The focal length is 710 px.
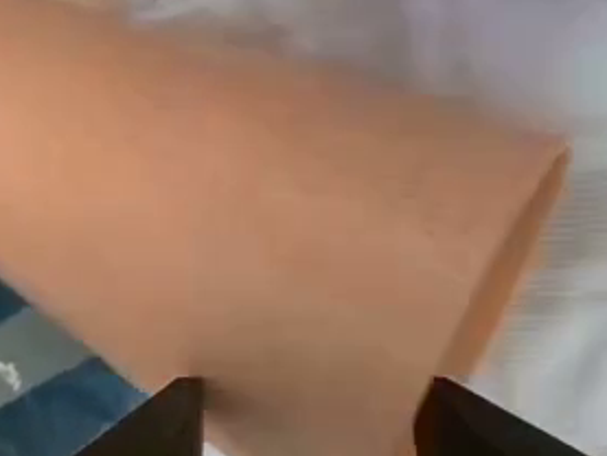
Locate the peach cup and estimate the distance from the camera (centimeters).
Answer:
(193, 268), 11.1 centimeters

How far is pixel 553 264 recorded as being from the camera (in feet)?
0.510

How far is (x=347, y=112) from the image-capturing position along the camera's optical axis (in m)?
0.115

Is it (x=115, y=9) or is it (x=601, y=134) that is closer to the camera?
(x=601, y=134)

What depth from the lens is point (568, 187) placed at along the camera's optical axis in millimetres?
149

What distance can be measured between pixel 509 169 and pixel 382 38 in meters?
0.061

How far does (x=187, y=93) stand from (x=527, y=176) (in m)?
0.056

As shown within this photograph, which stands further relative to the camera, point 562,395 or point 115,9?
point 115,9

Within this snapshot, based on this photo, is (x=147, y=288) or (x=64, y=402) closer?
(x=147, y=288)

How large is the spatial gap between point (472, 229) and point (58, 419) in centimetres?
96.2

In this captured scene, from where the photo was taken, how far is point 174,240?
11.2cm

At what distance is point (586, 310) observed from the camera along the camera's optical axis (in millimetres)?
156

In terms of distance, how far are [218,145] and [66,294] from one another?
4.1 centimetres

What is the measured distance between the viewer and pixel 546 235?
154mm

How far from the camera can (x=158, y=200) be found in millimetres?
114

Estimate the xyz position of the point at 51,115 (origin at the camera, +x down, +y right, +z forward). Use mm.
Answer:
(-20, -45, 124)

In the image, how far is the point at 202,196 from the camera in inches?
4.37

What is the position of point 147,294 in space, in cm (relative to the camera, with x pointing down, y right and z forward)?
(1.1, -2.6, 11.6)
